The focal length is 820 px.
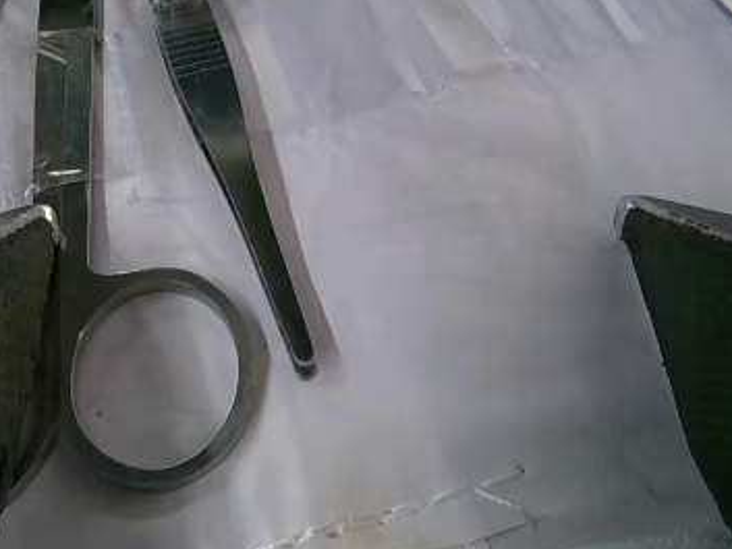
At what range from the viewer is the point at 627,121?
4.35 inches

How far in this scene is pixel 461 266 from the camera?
0.335 ft

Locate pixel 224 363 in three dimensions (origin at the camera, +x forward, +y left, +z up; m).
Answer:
(0.095, 0.017, -0.010)

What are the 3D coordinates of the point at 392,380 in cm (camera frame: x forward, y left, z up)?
(9.5, -0.3, -1.2)

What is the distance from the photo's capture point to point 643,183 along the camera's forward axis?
106mm

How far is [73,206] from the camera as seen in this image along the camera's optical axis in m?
0.104

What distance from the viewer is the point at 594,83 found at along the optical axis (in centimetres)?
11.4

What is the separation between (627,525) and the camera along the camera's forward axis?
0.294 feet

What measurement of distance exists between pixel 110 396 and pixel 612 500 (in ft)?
0.181

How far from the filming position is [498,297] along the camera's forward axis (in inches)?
3.95

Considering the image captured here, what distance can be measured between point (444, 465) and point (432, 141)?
43 mm

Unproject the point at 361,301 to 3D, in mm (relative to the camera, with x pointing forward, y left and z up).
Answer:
(100, 1, -3)

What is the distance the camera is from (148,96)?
11.4cm

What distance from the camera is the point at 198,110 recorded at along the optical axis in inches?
4.36

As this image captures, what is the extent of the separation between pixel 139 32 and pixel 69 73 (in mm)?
13

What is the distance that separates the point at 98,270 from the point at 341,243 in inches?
1.22

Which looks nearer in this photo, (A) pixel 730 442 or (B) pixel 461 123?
(A) pixel 730 442

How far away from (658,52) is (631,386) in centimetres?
4.9

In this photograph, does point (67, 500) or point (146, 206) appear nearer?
point (67, 500)
